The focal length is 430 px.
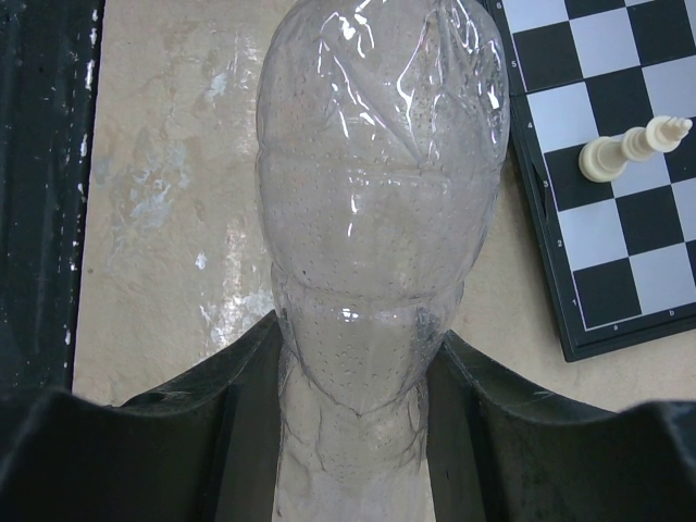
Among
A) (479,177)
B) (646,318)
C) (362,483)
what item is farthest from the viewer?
(646,318)

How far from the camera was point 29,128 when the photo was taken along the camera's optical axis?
251 millimetres

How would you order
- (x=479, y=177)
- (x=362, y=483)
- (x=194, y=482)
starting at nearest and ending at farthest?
(x=194, y=482), (x=479, y=177), (x=362, y=483)

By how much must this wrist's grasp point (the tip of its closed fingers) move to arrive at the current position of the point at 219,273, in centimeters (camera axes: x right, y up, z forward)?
(-8.2, 1.4, 10.9)

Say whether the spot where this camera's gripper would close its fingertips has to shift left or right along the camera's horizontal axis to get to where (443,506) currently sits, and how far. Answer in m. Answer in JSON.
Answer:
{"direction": "right", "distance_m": 0.022}

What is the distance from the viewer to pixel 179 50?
25.9 centimetres

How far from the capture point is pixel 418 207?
8.0cm

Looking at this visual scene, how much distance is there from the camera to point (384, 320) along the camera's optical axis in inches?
3.37

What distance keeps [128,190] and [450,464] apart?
0.245 meters

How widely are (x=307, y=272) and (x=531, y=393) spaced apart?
0.156 feet

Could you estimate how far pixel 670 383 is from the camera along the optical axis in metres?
0.269

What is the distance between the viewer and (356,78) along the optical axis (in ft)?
0.252

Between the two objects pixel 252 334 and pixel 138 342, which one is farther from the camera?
pixel 138 342

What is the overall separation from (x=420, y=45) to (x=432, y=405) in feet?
0.270

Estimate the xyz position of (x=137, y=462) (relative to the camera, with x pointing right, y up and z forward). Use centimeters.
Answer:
(-2.6, -2.3, 5.1)

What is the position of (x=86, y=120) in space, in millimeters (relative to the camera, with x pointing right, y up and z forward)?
(-162, 89, 254)

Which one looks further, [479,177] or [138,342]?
[138,342]

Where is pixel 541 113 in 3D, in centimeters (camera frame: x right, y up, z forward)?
(10.7, 8.9, 24.6)

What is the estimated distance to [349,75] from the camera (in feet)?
0.252

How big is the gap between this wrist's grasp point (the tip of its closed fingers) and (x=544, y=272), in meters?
0.149

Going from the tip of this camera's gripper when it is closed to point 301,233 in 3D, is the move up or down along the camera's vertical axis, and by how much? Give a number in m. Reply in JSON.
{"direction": "up", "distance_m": 0.025}

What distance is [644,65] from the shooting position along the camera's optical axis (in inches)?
9.79

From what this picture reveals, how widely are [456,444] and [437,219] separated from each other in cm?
4.6

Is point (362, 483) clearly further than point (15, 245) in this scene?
No

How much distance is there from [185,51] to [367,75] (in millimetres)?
232

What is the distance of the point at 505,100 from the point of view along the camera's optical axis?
86 millimetres

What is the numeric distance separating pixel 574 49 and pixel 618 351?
186 millimetres
